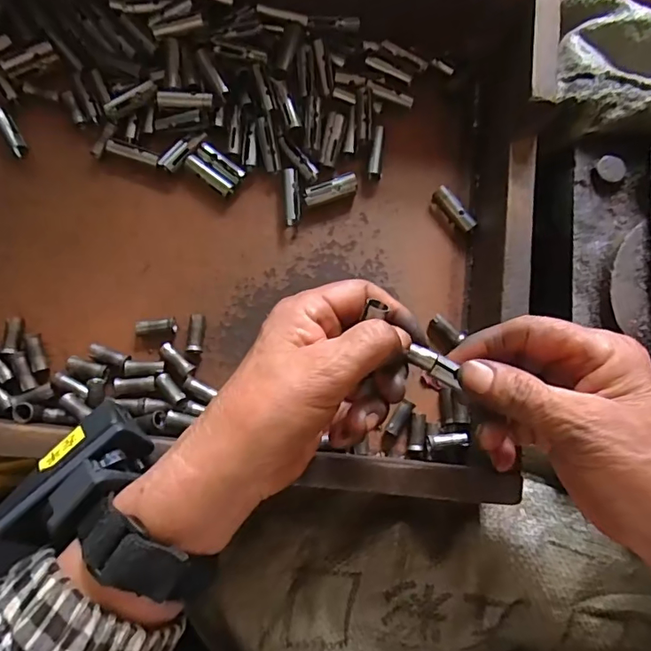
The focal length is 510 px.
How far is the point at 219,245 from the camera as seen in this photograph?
13.72 inches

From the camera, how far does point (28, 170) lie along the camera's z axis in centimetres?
34.9

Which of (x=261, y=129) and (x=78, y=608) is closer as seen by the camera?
(x=78, y=608)

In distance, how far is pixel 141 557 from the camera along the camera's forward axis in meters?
0.200

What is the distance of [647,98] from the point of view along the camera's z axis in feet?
1.054

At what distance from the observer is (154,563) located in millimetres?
202

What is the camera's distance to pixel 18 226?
343 millimetres

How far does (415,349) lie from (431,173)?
6.93 inches

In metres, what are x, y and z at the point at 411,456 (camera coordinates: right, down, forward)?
(0.056, 0.085, 0.330)

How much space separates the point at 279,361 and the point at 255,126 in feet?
0.656

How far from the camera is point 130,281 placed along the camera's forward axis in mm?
339

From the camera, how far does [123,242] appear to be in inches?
13.53

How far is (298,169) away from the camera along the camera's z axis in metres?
0.350

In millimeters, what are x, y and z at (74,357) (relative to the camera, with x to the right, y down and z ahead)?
(-159, 20, 320)

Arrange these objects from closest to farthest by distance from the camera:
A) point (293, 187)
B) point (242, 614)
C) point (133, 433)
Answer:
point (133, 433) < point (242, 614) < point (293, 187)

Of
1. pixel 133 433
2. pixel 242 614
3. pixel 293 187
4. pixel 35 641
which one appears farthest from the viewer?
pixel 293 187

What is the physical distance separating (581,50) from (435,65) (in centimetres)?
9.8

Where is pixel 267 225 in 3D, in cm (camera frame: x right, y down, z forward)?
(-4.0, -6.9, 35.1)

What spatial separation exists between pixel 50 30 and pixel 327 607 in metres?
0.427

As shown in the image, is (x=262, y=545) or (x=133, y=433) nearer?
(x=133, y=433)

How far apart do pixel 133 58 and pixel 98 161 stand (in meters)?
0.074

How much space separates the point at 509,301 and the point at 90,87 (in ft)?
1.032
